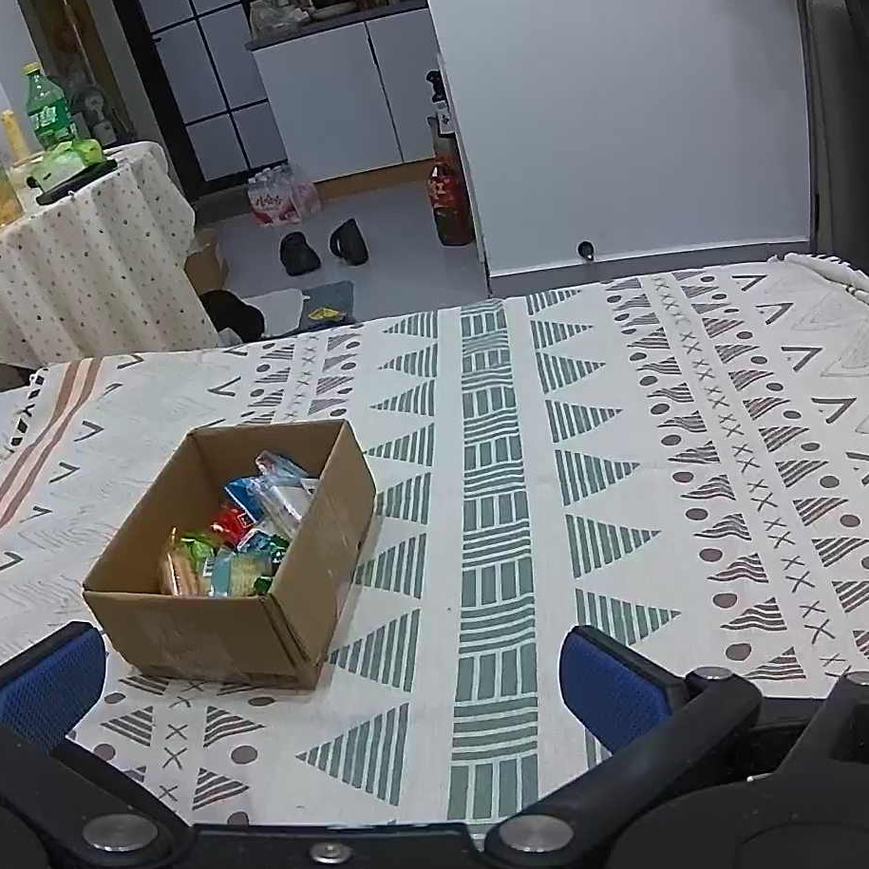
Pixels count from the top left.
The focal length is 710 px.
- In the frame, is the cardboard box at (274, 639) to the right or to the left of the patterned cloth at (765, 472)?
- left
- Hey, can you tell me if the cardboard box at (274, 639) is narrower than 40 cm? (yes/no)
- yes
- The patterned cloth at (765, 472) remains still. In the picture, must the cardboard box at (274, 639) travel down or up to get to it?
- up
